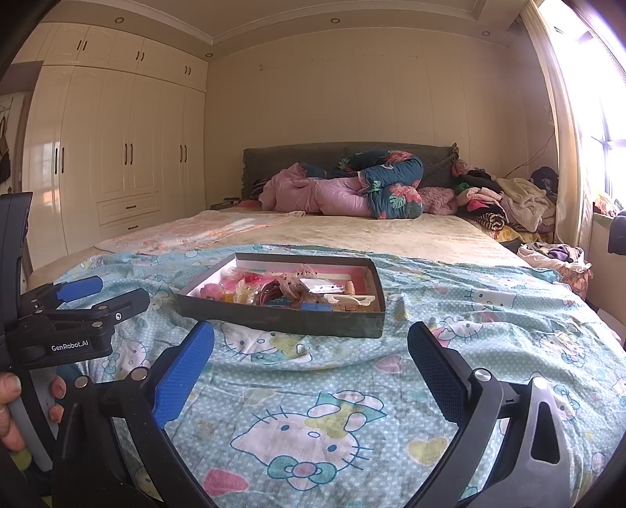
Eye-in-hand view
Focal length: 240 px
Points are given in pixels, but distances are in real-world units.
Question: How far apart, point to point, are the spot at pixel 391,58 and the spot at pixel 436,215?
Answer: It's about 184.7 cm.

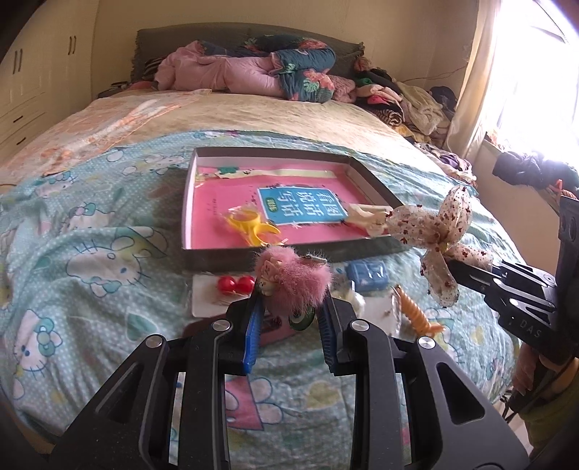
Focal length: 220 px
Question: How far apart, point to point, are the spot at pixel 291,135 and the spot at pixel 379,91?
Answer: It's about 137.9 cm.

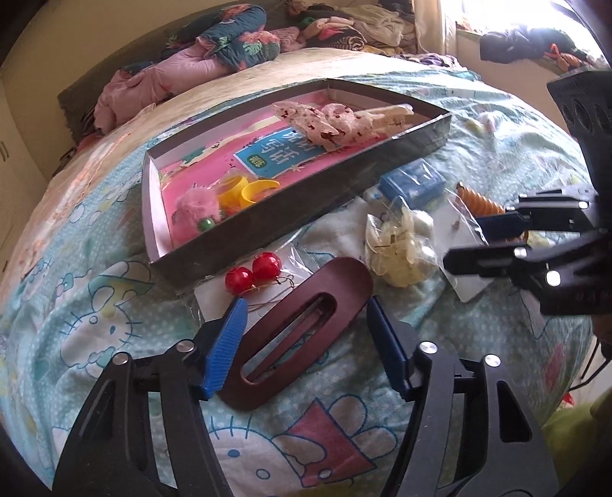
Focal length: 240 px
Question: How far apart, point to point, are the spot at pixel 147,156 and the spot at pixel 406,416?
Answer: It's about 35.2 cm.

